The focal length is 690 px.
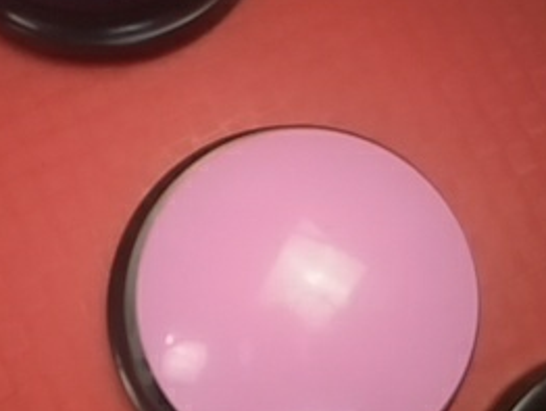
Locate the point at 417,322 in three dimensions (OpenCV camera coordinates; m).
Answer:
(0.029, 0.023, 0.137)

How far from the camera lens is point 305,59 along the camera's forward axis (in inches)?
7.22

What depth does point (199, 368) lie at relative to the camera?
130 millimetres

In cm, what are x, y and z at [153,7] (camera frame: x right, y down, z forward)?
(-2.8, -4.6, 16.5)

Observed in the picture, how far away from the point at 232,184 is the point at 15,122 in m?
0.07

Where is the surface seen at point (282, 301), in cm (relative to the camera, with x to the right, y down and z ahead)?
(0.2, 1.9, 13.5)

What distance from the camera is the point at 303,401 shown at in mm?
131

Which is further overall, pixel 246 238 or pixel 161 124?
pixel 161 124

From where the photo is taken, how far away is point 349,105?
182mm

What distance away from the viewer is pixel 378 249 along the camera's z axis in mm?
139

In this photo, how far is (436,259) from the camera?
0.14m

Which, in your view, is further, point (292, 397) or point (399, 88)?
point (399, 88)

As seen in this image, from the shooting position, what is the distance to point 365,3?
0.622ft

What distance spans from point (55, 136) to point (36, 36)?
0.078 ft

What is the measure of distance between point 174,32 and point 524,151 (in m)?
0.09

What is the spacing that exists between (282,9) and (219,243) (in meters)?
0.08

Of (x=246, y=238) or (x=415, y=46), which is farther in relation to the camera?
(x=415, y=46)

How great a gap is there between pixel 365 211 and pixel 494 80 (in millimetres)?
71

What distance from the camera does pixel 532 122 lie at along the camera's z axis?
18.7cm

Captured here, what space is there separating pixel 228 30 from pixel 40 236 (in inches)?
2.78

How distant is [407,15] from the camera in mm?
190
